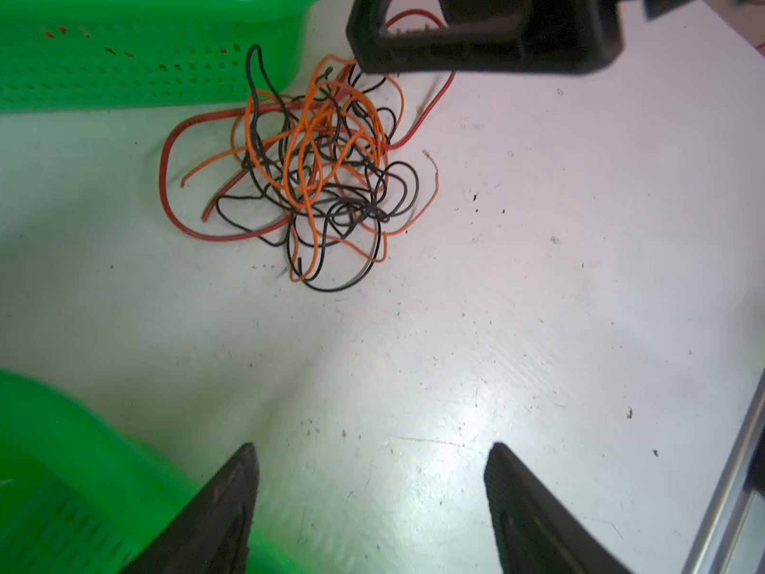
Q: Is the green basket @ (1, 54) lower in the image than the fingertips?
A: No.
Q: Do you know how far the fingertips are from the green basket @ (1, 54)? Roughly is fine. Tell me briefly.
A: That's about 24 cm.
